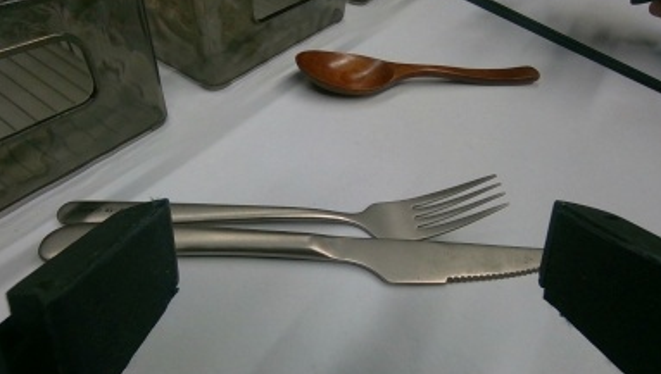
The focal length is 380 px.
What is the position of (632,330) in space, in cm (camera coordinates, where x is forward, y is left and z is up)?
(6.8, -5.4, -2.6)

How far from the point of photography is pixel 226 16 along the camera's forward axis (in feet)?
0.67

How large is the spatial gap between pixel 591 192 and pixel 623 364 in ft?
0.56

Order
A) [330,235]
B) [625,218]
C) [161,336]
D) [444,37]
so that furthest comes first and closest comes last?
1. [444,37]
2. [625,218]
3. [330,235]
4. [161,336]

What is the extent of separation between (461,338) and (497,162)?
113mm

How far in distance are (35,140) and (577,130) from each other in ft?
0.99

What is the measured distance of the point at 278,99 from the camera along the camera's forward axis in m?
0.23

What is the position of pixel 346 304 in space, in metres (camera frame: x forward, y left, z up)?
(0.150, -0.006, -0.047)

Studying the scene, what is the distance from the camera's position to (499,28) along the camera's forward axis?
0.34 metres

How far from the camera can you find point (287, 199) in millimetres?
182

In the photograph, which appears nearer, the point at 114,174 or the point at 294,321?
the point at 294,321

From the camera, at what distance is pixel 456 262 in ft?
0.55

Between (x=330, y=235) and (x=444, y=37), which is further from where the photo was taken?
(x=444, y=37)

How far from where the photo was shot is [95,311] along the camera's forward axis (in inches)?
2.31

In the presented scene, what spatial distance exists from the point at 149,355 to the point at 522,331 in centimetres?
14.3

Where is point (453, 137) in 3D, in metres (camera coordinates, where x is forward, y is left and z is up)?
(0.229, -0.074, 0.030)

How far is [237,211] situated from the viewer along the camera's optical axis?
17.0 centimetres

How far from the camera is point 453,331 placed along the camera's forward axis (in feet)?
0.49

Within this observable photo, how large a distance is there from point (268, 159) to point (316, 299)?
0.08m

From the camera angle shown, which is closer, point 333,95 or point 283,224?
point 283,224

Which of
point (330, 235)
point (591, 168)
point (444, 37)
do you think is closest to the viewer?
point (330, 235)

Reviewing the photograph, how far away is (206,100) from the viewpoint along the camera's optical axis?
0.733 feet

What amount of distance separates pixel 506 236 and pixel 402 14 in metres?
0.23
